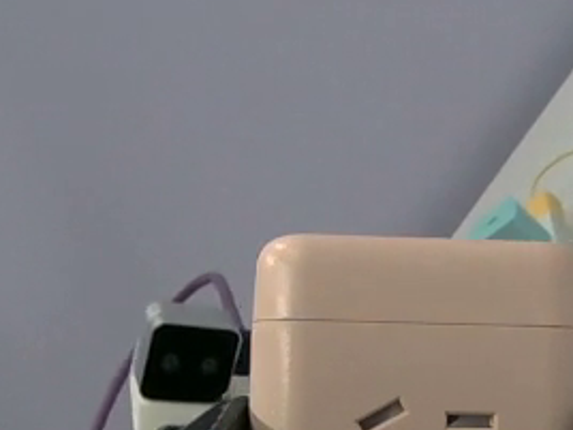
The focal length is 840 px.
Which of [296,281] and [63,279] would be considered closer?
[296,281]

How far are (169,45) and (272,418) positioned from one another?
26.65 inches

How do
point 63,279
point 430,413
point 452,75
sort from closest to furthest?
point 430,413 < point 63,279 < point 452,75

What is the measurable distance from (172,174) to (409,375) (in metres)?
0.673

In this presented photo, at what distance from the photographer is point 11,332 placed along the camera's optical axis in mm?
770

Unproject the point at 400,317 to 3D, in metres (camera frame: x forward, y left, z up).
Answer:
(0.133, -0.018, -0.016)

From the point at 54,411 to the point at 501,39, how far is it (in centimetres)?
56.3

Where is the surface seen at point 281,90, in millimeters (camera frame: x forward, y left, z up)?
(809, 2, 113)

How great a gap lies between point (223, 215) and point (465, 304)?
2.232 ft

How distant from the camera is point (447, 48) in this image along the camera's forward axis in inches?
33.37

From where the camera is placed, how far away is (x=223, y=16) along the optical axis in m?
0.788

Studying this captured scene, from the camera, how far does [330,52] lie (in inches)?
32.13

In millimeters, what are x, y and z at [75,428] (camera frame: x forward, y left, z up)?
(793, 191, -197)

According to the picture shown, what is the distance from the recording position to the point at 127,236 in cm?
78.7

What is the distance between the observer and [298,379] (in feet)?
0.431

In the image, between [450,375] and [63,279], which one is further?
[63,279]

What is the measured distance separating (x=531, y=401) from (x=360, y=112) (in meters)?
0.715

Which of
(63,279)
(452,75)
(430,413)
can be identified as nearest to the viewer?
(430,413)

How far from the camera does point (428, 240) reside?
138mm

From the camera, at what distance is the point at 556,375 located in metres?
0.128

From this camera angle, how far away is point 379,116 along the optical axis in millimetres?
837

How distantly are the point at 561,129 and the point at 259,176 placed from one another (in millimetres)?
292

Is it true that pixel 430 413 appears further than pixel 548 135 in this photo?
No
